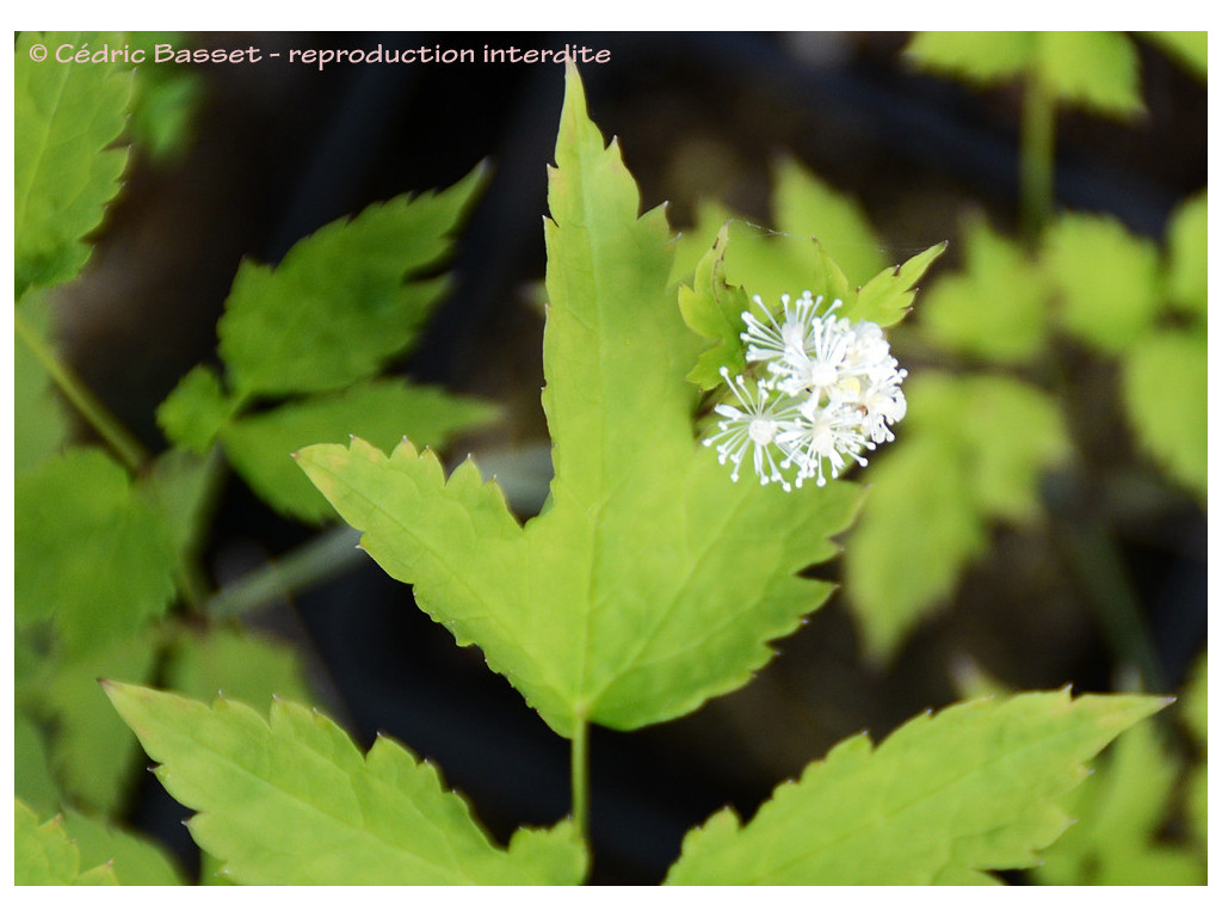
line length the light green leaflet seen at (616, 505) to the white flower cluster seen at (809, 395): 23 millimeters
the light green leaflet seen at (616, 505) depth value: 140 millimeters
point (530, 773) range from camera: 215 millimeters
